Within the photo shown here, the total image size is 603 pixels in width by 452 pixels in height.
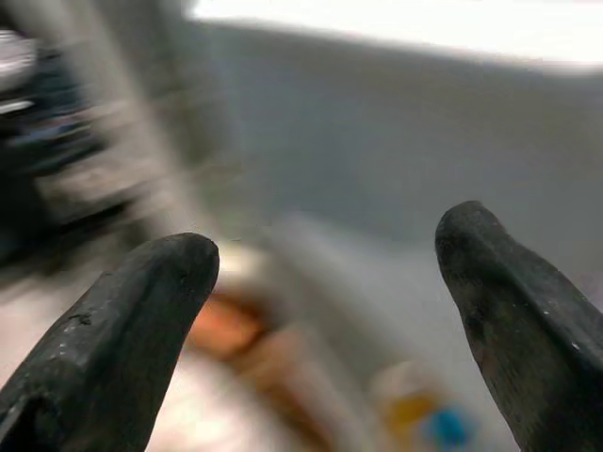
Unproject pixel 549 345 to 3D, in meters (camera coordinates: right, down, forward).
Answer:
(0.041, 0.020, 0.061)

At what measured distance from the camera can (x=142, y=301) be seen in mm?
67

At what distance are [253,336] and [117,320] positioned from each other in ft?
3.174

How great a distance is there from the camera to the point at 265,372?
3.089 ft

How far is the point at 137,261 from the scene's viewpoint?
0.246ft

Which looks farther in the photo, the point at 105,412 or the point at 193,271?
the point at 193,271

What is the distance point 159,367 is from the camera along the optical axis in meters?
0.073

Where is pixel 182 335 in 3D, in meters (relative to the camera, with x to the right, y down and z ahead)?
(-0.026, 0.025, 0.084)

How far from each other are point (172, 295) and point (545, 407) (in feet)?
0.233

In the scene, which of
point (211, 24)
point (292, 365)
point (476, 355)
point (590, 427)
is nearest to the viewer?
point (590, 427)

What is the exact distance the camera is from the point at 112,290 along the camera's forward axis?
66mm

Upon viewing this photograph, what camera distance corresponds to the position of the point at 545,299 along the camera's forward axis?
0.062m

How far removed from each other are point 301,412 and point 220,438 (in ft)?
0.663

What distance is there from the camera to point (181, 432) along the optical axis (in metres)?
0.888

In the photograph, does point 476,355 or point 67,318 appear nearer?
point 67,318

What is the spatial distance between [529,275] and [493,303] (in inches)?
0.42

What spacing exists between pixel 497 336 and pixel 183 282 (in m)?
0.066

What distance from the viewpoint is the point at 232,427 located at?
885 mm

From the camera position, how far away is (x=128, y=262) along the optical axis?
2.94 inches

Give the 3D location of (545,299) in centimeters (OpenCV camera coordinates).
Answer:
(4.0, 1.3, 6.2)

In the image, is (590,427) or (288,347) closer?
(590,427)

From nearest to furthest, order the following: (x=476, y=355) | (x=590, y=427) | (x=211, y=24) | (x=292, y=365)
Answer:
(x=590, y=427)
(x=476, y=355)
(x=211, y=24)
(x=292, y=365)
